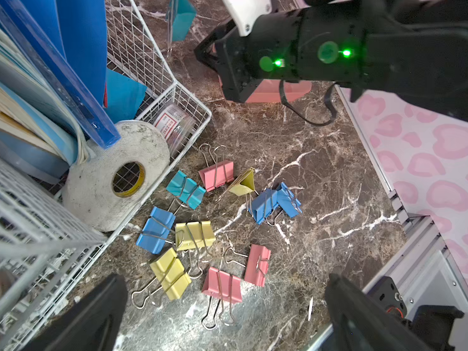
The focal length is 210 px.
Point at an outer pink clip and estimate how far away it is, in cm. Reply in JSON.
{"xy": [222, 285], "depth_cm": 29.2}
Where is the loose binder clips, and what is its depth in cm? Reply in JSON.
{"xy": [195, 235], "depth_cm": 29.6}
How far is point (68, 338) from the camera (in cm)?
6.0
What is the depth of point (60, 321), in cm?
6.5
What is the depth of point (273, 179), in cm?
37.7
